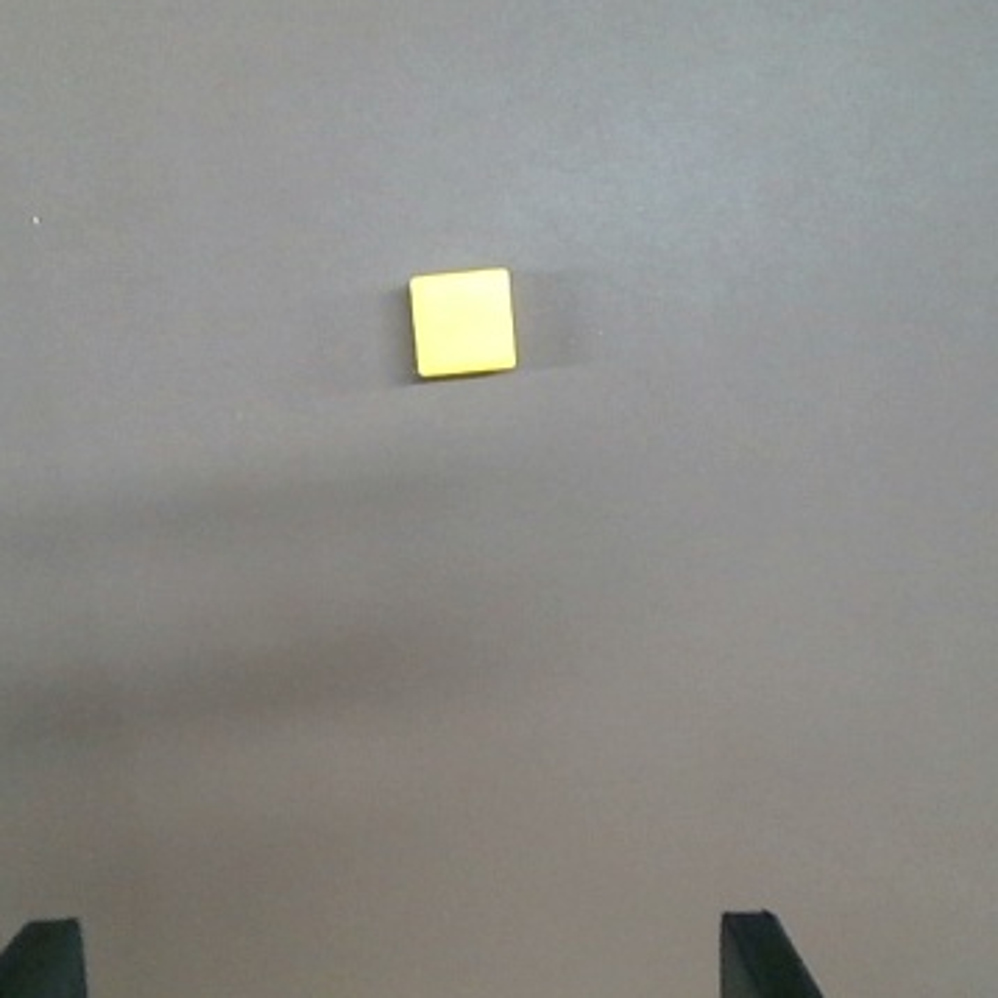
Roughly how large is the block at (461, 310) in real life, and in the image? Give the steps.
Real size ≈ 5.4 cm
Endpoints: (458, 270), (467, 376)
Apparent size = √((467 - 458)² + (376 - 270)²) = 106 px
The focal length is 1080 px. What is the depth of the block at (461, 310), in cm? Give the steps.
Depth = focal length · real size / apparent size = 1080 · 5.4 / 106 = 55.0 cm
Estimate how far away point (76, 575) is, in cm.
62.5
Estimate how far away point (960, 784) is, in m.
0.651
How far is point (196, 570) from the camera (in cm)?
62.4
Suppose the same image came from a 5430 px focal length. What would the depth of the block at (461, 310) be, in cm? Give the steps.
Depth = focal length · real size / apparent size = 5430 · 5.4 / 106 = 276.6 cm
